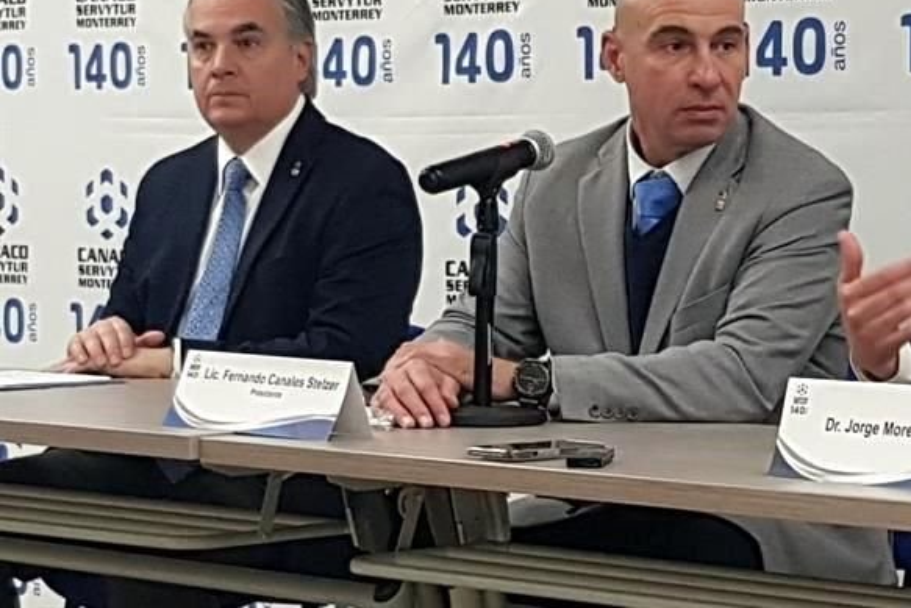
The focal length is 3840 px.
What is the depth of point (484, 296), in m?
4.908
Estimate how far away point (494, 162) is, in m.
4.869
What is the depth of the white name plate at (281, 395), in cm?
477.6
